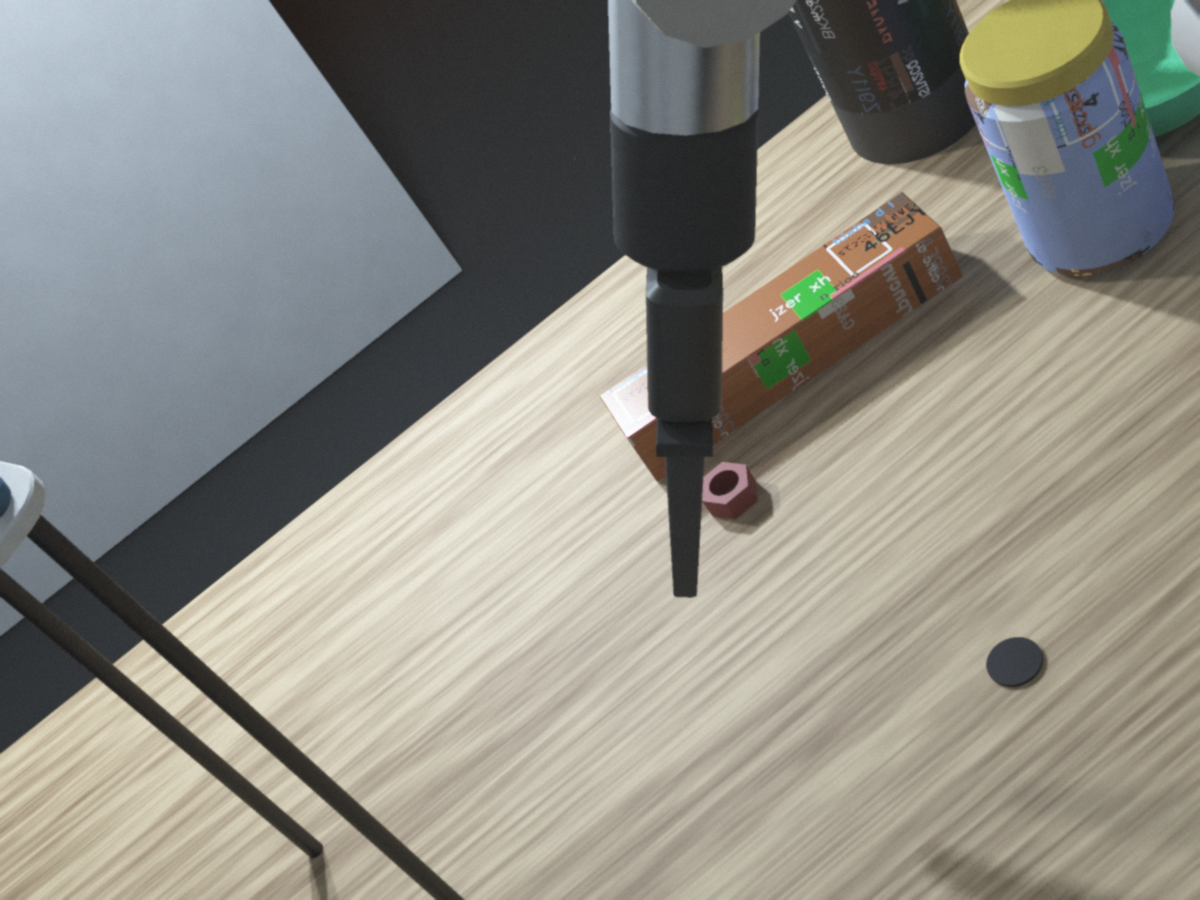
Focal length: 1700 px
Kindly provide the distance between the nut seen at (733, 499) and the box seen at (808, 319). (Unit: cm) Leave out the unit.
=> 10.5
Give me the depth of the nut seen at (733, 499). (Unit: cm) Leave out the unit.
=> 86.8
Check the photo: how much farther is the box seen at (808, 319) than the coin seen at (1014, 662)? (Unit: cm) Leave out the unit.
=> 15.0
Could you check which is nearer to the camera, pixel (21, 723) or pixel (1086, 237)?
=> pixel (1086, 237)
